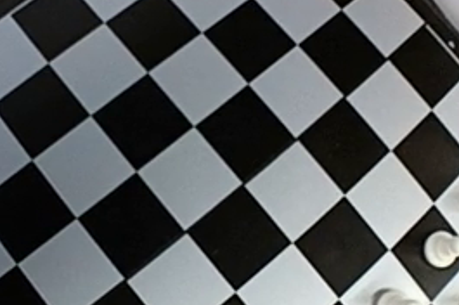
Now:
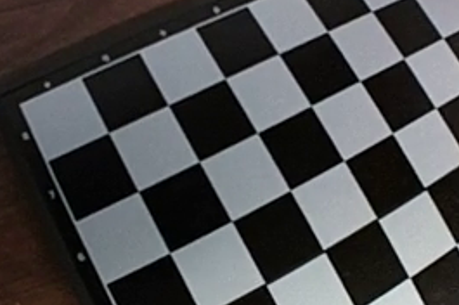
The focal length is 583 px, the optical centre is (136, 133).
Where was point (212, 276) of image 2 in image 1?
[66, 281]
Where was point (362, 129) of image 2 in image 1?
[211, 86]
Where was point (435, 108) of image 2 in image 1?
[296, 45]
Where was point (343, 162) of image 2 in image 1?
[193, 127]
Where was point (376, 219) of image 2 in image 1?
[242, 184]
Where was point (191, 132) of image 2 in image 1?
[19, 129]
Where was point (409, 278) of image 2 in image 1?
[292, 243]
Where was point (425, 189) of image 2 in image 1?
[296, 139]
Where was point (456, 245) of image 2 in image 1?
[343, 195]
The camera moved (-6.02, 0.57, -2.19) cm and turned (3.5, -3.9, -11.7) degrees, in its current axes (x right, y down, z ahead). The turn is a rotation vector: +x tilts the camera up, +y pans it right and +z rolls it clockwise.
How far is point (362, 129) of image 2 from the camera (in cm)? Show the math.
Match in image 1: (211, 86)
Lens distortion: too large to triangulate
Estimated depth: about 27.4 cm
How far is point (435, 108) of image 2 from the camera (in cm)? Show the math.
Match in image 1: (296, 45)
Lens distortion: too large to triangulate
Estimated depth: about 27.7 cm
